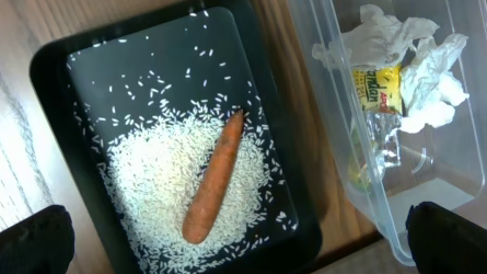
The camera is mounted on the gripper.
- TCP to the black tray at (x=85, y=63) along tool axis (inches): 9
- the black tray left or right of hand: left
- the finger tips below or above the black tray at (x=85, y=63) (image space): below
